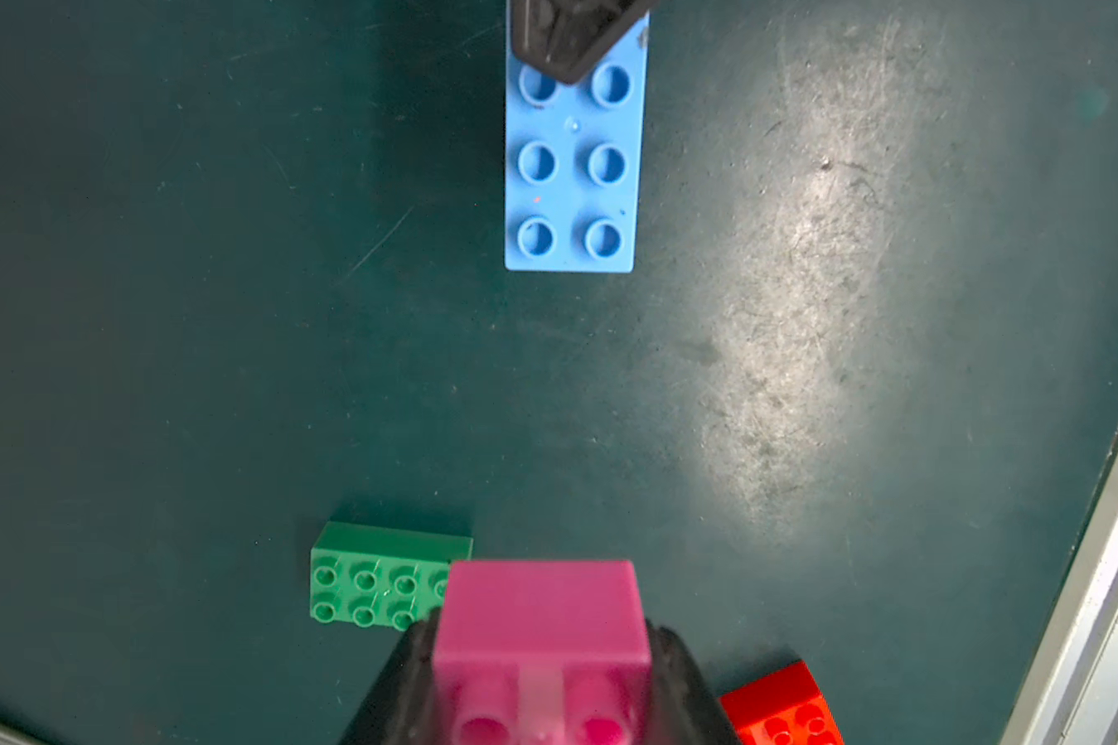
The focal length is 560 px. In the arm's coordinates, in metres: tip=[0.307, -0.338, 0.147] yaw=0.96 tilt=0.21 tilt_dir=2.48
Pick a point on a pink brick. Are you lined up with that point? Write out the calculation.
Pink brick: at (539, 611)
Going straight down, the gripper lands at: (549, 662)
Error right in the picture: about -0.001 m
Error up in the picture: about 0.014 m
Picture right, in the arm's axes = (cos(yaw), sin(yaw)) = (cos(0.96), sin(0.96)) = (0.574, 0.819)
Picture up, in the arm's axes = (-sin(yaw), cos(yaw)) = (-0.819, 0.574)
Move = error right * picture right + error up * picture up = -0.001 * (0.574, 0.819) + 0.014 * (-0.819, 0.574) = (-0.012, 0.007) m
New position = tip + move = (0.307, -0.338) + (-0.012, 0.007) = (0.295, -0.331) m
Distance to move = sqrt((-0.012)^2 + 0.007^2) = 0.014 m
Lined up (within 0.02 m)? 0.014 < 0.02, so yes
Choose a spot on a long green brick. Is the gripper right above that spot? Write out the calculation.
Long green brick: at (377, 582)
Going straight down, the gripper lands at: (549, 662)
Error right in the picture: about -0.068 m
Error up in the picture: about -0.071 m (as if seen from straight overhead; perspective puts the point's pixel above the landing spot)
Picture right, in the arm's axes = (cos(yaw), sin(yaw)) = (cos(0.96), sin(0.96)) = (0.574, 0.819)
Picture up, in the arm's axes = (-sin(yaw), cos(yaw)) = (-0.819, 0.574)
Move = error right * picture right + error up * picture up = -0.068 * (0.574, 0.819) + (-0.071) * (-0.819, 0.574) = (0.019, -0.096) m
New position = tip + move = (0.307, -0.338) + (0.019, -0.096) = (0.326, -0.434) m
Distance to move = sqrt(0.019^2 + (-0.096)^2) = 0.098 m
Lined up (within 0.02 m)? 0.098 >= 0.02, so no
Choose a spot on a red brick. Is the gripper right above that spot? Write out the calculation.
Red brick: at (783, 720)
Going straight down, the gripper lands at: (549, 662)
Error right in the picture: about 0.107 m
Error up in the picture: about -0.144 m
Picture right, in the arm's axes = (cos(yaw), sin(yaw)) = (cos(0.96), sin(0.96)) = (0.574, 0.819)
Picture up, in the arm's axes = (-sin(yaw), cos(yaw)) = (-0.819, 0.574)
Move = error right * picture right + error up * picture up = 0.107 * (0.574, 0.819) + (-0.144) * (-0.819, 0.574) = (0.179, 0.005) m
New position = tip + move = (0.307, -0.338) + (0.179, 0.005) = (0.486, -0.333) m
Distance to move = sqrt(0.179^2 + 0.005^2) = 0.179 m
Lined up (within 0.02 m)? 0.179 >= 0.02, so no
